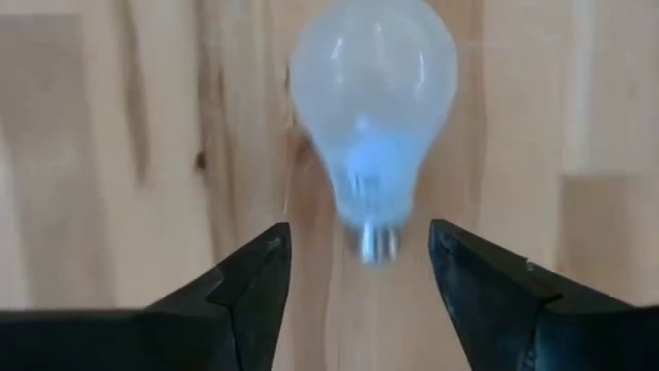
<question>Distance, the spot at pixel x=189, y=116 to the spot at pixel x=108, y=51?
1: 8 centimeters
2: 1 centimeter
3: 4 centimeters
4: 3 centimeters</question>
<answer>3: 4 centimeters</answer>
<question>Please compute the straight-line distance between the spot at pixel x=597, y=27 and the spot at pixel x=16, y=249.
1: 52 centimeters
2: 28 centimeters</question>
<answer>2: 28 centimeters</answer>
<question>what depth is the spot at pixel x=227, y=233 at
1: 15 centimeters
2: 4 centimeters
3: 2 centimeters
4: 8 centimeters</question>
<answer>1: 15 centimeters</answer>
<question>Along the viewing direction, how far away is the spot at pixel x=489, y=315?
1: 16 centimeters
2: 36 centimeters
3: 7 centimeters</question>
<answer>3: 7 centimeters</answer>
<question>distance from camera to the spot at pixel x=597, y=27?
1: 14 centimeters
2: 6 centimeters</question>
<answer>1: 14 centimeters</answer>
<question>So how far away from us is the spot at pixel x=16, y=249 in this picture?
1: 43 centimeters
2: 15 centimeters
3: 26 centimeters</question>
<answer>2: 15 centimeters</answer>
